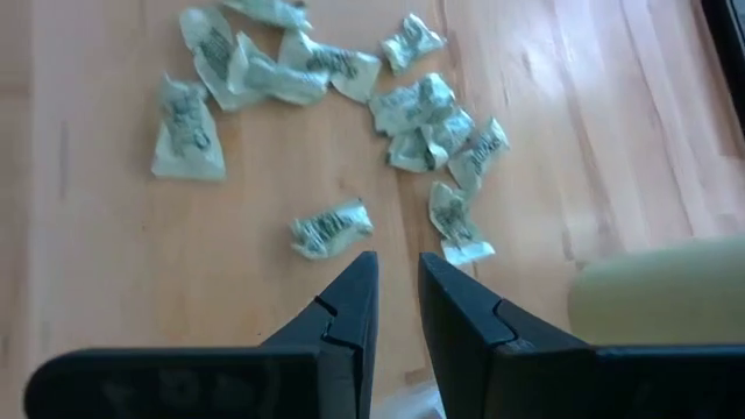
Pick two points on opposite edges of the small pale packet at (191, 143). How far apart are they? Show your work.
True span ≈ 4.8 cm
Edge pixels: (187, 178), (198, 83)
Apparent span = √((198 − 187)² + (178 − 83)²) = 96 px
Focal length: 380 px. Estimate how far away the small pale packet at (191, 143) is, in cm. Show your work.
Distance from the camera = focal length × true span ÷ apparent span = 380 × 4.8 ÷ 96 = 19.0 cm
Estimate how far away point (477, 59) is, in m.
0.274
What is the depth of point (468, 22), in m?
0.279
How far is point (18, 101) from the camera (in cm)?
16.8
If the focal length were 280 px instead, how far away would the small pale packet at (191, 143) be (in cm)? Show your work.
Distance from the camera = focal length × true span ÷ apparent span = 280 × 4.8 ÷ 96 = 14.0 cm
